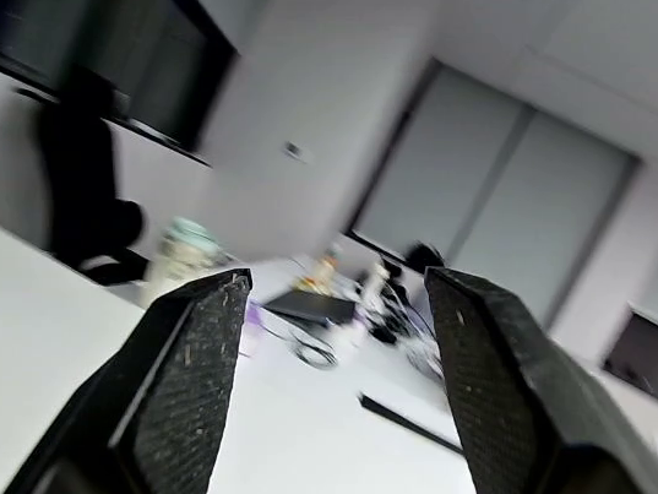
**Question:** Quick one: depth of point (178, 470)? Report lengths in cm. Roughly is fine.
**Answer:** 6 cm.

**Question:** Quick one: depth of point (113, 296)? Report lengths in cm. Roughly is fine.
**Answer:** 58 cm.

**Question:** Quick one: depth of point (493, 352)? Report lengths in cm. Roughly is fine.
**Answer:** 6 cm.

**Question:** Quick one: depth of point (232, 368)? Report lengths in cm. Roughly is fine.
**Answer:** 9 cm.

